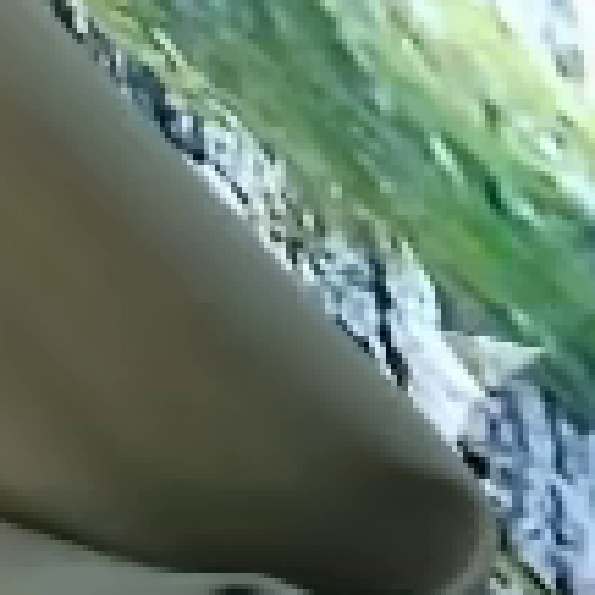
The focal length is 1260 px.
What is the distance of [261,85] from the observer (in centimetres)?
18.5

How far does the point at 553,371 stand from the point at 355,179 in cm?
3.9

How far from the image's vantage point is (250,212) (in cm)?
19.3

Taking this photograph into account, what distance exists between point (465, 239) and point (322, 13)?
1.40 inches

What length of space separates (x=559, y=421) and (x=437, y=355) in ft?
0.07

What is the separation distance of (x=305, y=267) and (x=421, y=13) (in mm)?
42

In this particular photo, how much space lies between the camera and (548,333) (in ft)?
0.56

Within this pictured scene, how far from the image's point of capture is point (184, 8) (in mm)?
188

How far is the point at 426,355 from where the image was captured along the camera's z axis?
0.18m

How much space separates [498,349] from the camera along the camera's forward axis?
17.5 cm

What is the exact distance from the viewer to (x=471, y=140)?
0.17 metres

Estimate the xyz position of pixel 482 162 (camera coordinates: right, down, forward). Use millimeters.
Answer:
(24, -17, 168)

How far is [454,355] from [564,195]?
0.096ft

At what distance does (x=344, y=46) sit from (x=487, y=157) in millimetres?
25

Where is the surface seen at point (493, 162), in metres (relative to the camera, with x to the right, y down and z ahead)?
(0.025, -0.017, 0.167)

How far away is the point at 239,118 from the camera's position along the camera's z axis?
0.19 metres

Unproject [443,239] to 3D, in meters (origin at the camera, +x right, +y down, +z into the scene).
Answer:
(0.020, -0.008, 0.175)

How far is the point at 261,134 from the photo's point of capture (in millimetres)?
187
